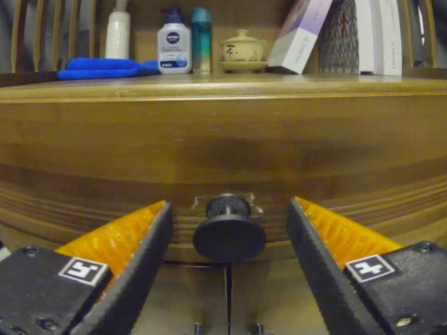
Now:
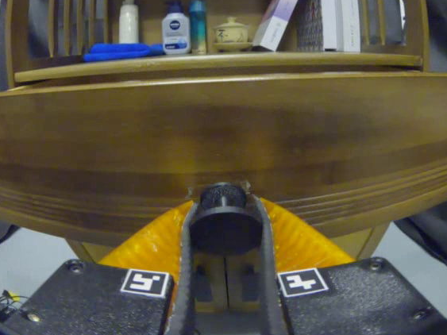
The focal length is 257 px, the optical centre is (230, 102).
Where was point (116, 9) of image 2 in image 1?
[104, 17]
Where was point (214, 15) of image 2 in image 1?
[221, 27]
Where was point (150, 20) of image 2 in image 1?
[144, 31]
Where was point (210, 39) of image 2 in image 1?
[216, 56]
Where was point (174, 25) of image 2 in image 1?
[172, 37]
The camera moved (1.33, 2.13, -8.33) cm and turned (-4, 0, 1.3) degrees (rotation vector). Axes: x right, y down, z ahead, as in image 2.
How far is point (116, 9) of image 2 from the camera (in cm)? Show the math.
In image 1: (104, 17)
Lens distortion: too large to triangulate
Depth ≈ 60.0 cm
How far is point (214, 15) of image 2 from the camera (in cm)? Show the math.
In image 1: (221, 27)
Lens distortion: too large to triangulate
Depth ≈ 62.4 cm
